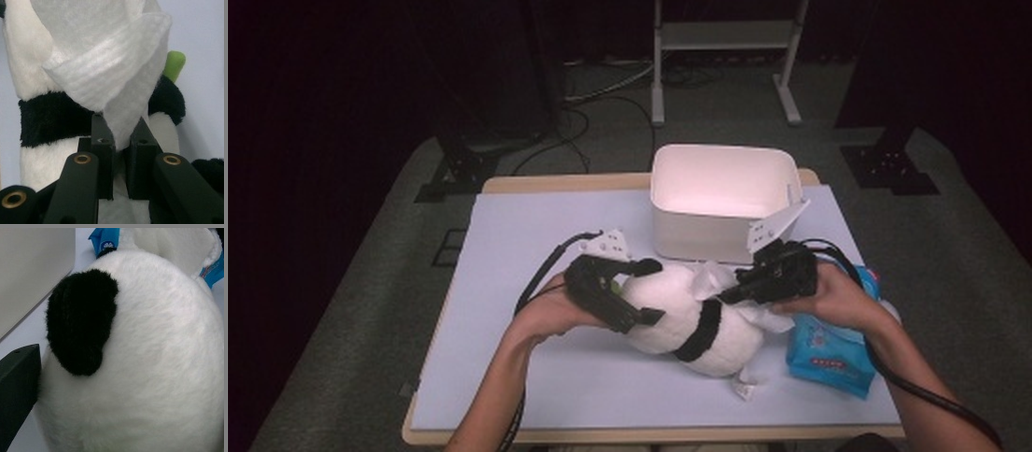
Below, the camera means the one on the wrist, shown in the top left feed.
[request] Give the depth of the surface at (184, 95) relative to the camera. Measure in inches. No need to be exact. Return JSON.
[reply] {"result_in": 10}
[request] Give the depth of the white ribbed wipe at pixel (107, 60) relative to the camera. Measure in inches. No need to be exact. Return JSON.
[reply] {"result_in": 3}
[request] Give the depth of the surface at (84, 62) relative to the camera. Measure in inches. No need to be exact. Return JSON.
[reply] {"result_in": 3}
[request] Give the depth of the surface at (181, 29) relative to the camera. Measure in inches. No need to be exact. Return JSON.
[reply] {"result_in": 12}
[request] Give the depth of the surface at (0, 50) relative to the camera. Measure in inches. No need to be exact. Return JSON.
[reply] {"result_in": 12}
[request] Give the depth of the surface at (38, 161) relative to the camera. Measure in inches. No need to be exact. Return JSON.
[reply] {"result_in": 4}
